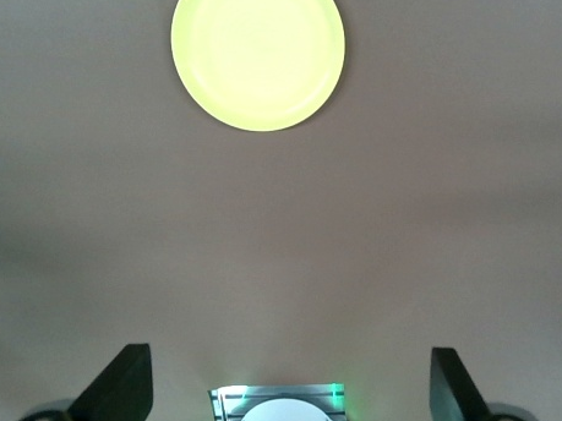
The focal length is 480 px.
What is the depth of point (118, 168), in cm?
56.9
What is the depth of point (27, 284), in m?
0.626
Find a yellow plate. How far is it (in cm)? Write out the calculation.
Pixel: (257, 28)
Edges: (172, 41), (344, 41)
Size in pixels = 344 − 172 = 172 px
Real size ≈ 18.5 cm
Depth = focal length × real size ÷ size in pixels = 480 × 18.5 ÷ 172 = 51.6 cm
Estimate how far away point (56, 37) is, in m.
0.517
